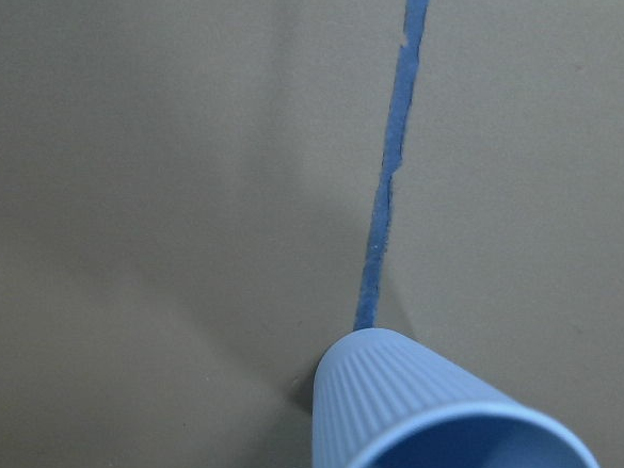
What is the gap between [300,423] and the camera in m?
0.237

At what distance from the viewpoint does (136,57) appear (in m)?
0.209

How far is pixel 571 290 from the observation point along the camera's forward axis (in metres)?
0.243

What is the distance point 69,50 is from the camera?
206 millimetres

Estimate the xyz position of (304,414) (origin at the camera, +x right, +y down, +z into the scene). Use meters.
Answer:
(-0.004, 0.086, 0.236)

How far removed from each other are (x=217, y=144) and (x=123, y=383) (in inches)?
4.57

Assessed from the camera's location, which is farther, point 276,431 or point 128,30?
point 276,431

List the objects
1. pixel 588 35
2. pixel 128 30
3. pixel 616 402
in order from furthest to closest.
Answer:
1. pixel 616 402
2. pixel 588 35
3. pixel 128 30

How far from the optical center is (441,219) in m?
0.232

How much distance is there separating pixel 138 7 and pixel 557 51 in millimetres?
187

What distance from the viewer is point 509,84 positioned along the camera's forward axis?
0.228 metres

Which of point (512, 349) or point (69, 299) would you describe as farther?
point (512, 349)

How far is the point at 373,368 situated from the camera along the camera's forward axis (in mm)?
187

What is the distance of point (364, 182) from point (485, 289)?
7.9 centimetres

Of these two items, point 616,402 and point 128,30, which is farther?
point 616,402

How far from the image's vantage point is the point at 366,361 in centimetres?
19.5

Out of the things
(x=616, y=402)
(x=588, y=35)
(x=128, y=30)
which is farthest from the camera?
(x=616, y=402)

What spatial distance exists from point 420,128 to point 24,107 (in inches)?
6.73

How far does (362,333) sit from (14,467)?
17.0 cm

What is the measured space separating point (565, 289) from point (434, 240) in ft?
0.236

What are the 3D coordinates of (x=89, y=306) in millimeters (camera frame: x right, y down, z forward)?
(-99, 32, 219)

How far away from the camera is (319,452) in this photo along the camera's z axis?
0.553ft

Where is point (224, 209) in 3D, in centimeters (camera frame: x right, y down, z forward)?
(-3.9, -1.1, 22.1)
